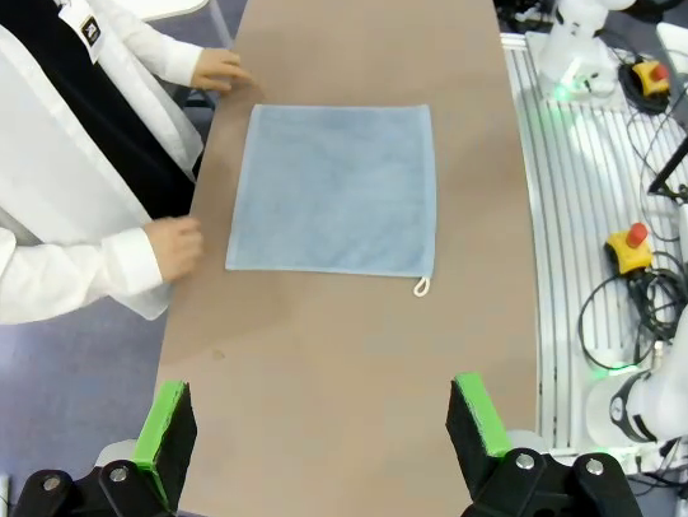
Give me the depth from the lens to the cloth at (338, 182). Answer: Close to 0.794 metres.
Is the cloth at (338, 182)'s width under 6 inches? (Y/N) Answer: N
